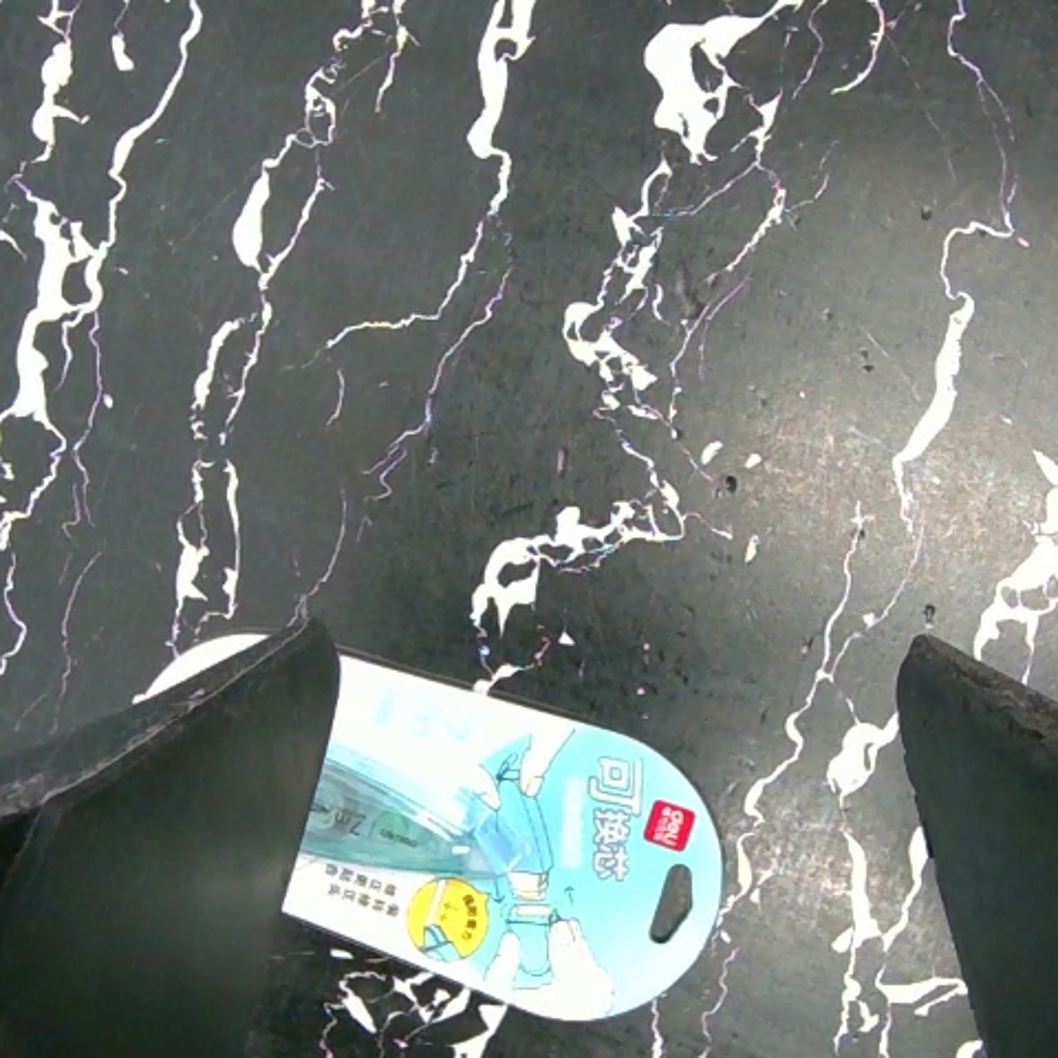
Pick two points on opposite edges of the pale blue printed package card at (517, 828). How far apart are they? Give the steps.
Physical span ≈ 7.7 cm
Endpoints: (473, 986), (550, 714)
Span in the image = √((550 − 473)² + (986 − 714)²) = 283 px
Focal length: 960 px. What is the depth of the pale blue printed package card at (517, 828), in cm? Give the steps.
Depth = focal length × physical span / span in the image = 960 × 7.7 / 283 = 26.1 cm
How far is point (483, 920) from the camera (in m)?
0.260
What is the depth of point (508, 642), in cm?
26.4
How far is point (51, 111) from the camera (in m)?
0.274
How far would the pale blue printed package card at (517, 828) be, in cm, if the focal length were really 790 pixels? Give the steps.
Depth = focal length × physical span / span in the image = 790 × 7.7 / 283 = 21.5 cm
